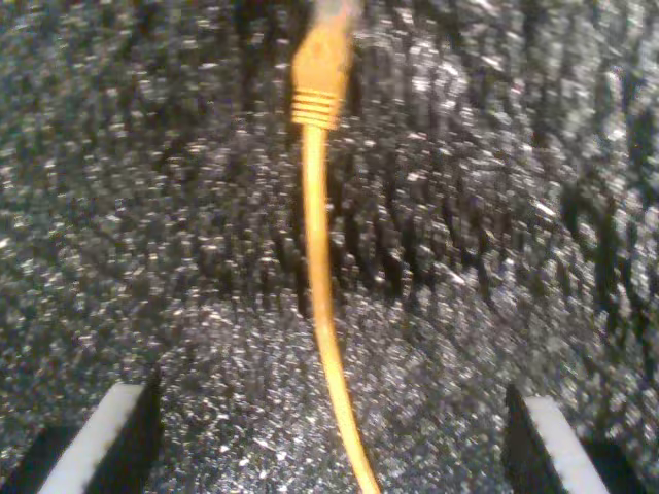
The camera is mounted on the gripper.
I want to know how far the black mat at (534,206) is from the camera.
201mm.
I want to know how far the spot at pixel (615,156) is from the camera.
196mm.
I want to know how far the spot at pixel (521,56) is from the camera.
185mm.
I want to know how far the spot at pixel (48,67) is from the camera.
178mm.
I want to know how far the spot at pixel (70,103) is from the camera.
181mm.
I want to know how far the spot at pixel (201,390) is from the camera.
213mm.
